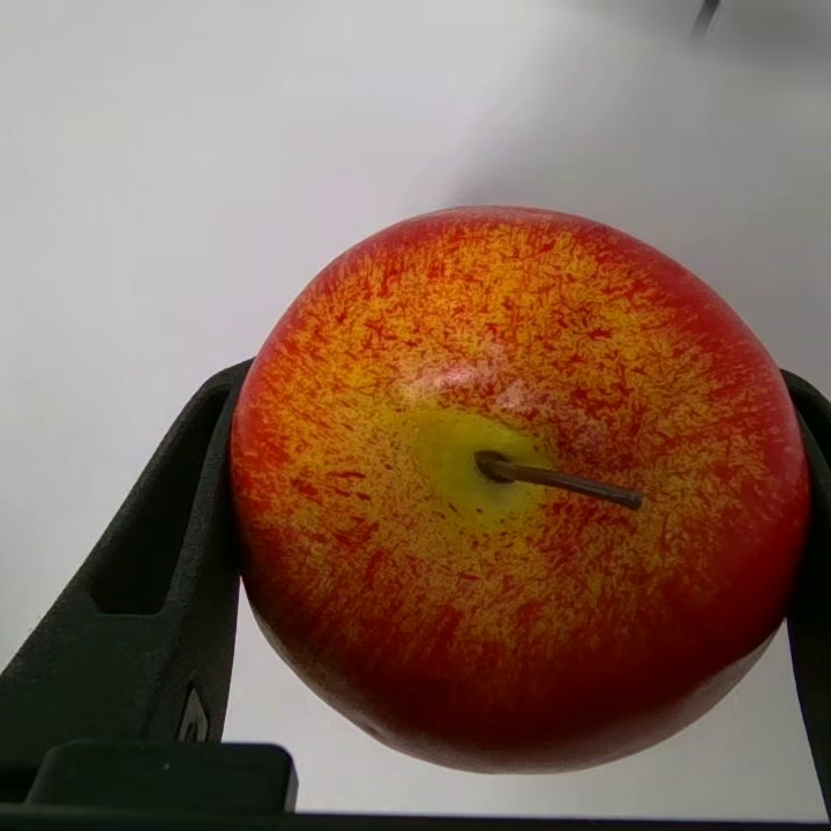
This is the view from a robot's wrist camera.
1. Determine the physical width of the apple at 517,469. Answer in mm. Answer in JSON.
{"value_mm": 72}
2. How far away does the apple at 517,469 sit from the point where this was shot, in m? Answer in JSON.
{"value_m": 0.087}
